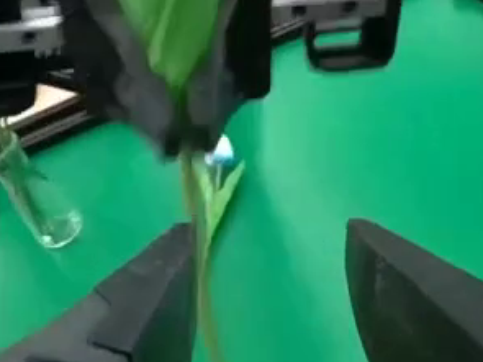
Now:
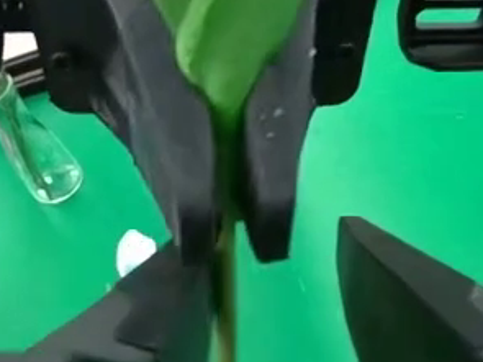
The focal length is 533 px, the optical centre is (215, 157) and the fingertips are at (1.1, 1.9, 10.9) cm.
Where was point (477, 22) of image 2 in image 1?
[357, 40]
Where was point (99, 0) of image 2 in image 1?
[106, 42]
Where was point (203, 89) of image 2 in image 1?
[165, 78]
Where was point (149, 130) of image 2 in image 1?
[142, 103]
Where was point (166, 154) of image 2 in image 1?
[152, 111]
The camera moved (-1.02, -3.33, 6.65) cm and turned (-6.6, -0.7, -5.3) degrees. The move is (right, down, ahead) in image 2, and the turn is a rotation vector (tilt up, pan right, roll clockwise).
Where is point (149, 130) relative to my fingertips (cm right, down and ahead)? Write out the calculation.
In image 1: (142, 103)
Lens distortion: small
Without the rotation = (142, 103) rotated by (6.6, 0.7, 5.3) degrees = (156, 34)
Parallax in y = 34 - 130 = -96 px
Pixels from centre = 34 - 157 = -123 px
Depth = (focal length · move down - pixels from centre · move ahead) / parallax = (533 · (-3.33) - (-123) · 6.65) / (-96) = (-1774.89 - (-817.95)) / (-96) = -956.94 / (-96) = 10.0 cm
Right of the camera = (x - centre x) · depth / focal length = (149 - 215) · 10.0 / 533 = -1.2 cm
Down from the camera = (y - centre y) · depth / focal length = (130 - 157) · 10.0 / 533 = -0.5 cm
Offset = (right, down, depth) - fingertips = (-1.2, -0.5, 10.0) - (1.1, 1.9, 10.9) = (-2.3, -2.4, -0.9) cm
Between the fingers? no
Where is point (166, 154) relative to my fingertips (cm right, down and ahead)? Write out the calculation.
In image 1: (152, 111)
Lens distortion: small
Without the rotation = (152, 111) rotated by (6.6, 0.7, 5.3) degrees = (165, 43)
Parallax in y = 43 - 154 = -111 px
Pixels from centre = 43 - 157 = -114 px
Depth = (focal length · move down - pixels from centre · move ahead) / parallax = (533 · (-3.33) - (-114) · 6.65) / (-111) = (-1774.89 - (-758.1)) / (-111) = -1016.79 / (-111) = 9.2 cm
Right of the camera = (x - centre x) · depth / focal length = (166 - 215) · 9.2 / 533 = -0.8 cm
Down from the camera = (y - centre y) · depth / focal length = (154 - 157) · 9.2 / 533 = -0.1 cm
Offset = (right, down, depth) - fingertips = (-0.8, -0.1, 9.2) - (1.1, 1.9, 10.9) = (-1.9, -2.0, -1.7) cm
Between the fingers? no
